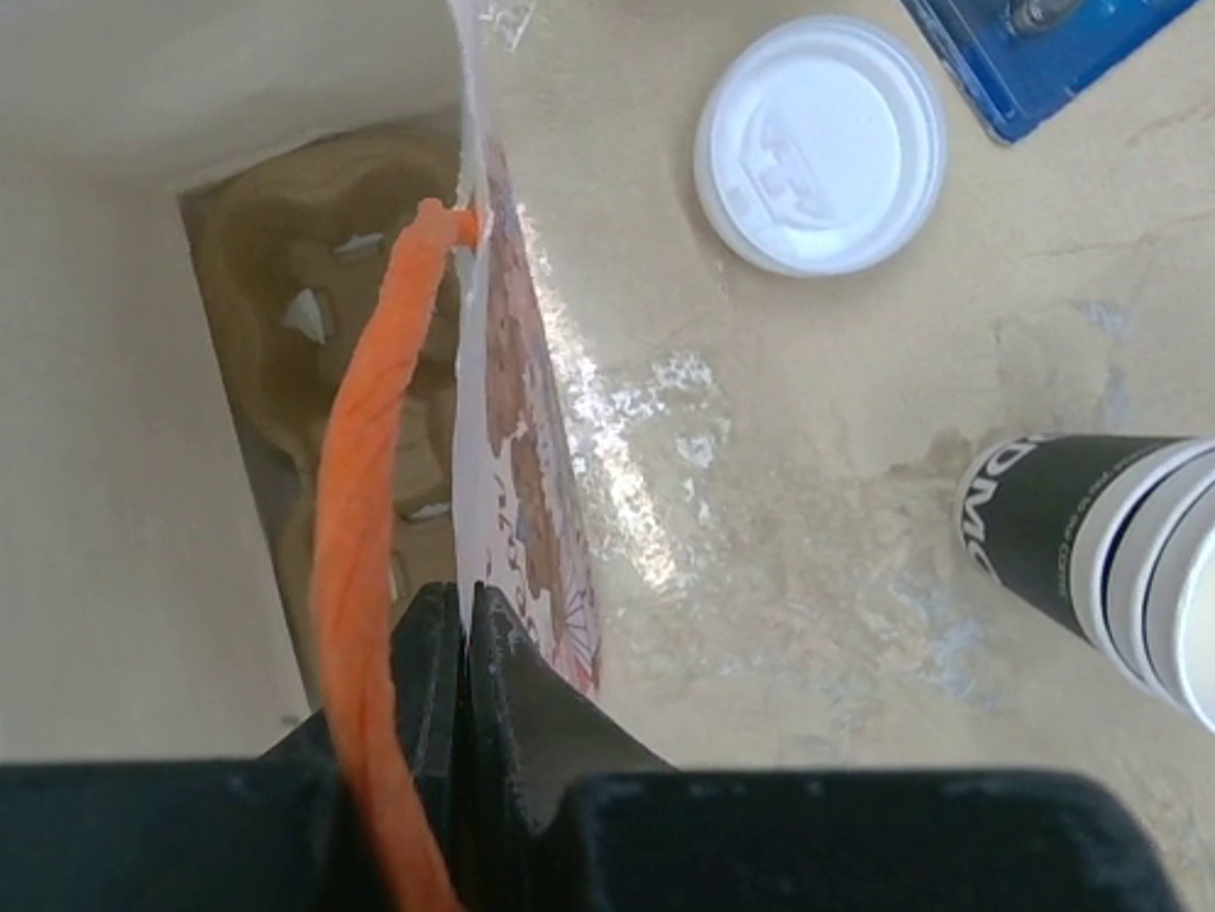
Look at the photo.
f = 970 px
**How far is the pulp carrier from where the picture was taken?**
The camera is 35.7 cm from the pulp carrier.

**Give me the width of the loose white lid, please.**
About 9.6 cm, judging by the image.

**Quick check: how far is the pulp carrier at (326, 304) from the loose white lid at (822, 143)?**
I get 19.6 cm.

